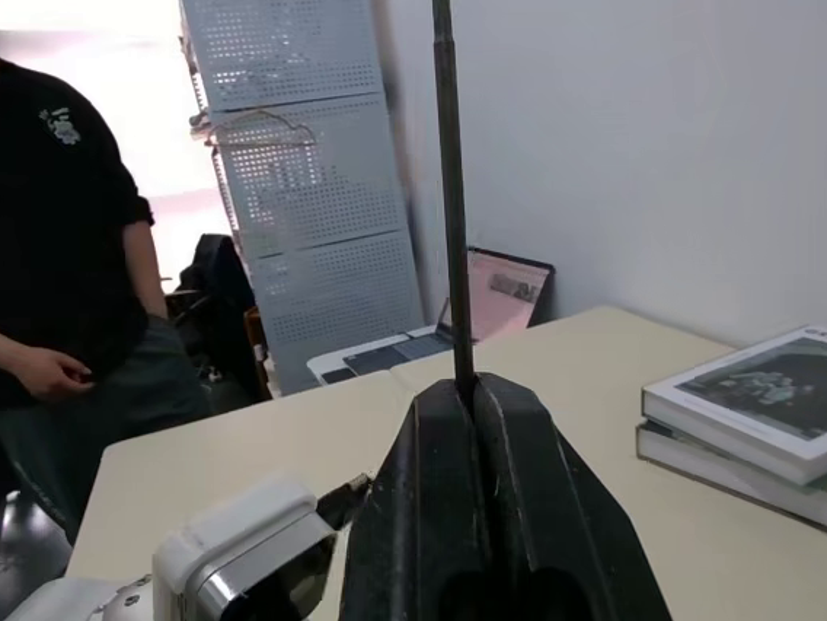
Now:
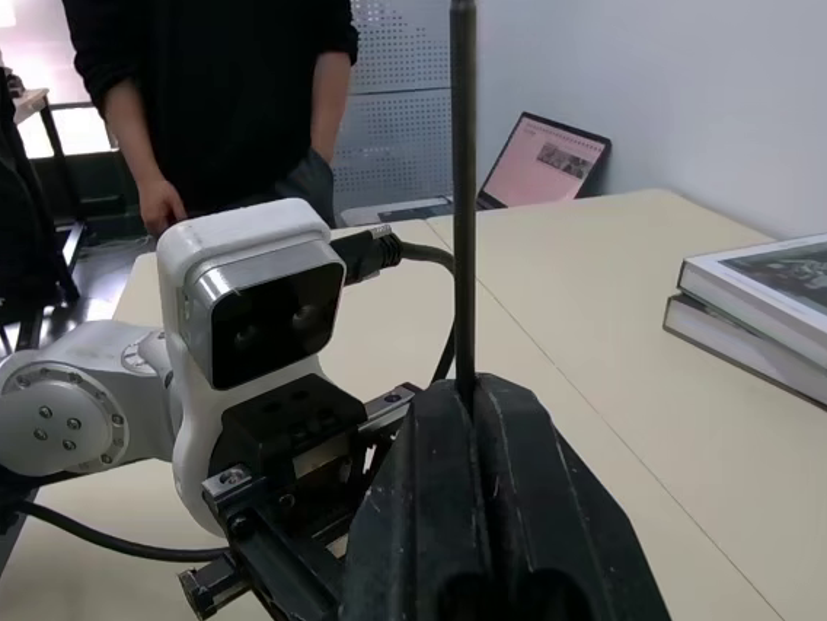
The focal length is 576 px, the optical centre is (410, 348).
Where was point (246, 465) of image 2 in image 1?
out of view
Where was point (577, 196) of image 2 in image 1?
[530, 322]
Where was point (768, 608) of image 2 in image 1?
out of view
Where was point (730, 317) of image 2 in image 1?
[698, 441]
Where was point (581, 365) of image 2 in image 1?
hidden
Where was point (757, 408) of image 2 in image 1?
[746, 534]
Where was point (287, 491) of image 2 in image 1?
out of view
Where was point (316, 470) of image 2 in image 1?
out of view
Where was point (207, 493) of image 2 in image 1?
out of view
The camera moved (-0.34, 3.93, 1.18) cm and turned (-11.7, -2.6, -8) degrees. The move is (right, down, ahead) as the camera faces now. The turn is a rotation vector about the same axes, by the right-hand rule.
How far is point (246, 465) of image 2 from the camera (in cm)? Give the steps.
Same point in image 1: out of view, so can't triangulate
Estimated depth ≈ 16.7 cm
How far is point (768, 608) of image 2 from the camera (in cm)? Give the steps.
Same point in image 1: out of view, so can't triangulate
Estimated depth ≈ 27.7 cm
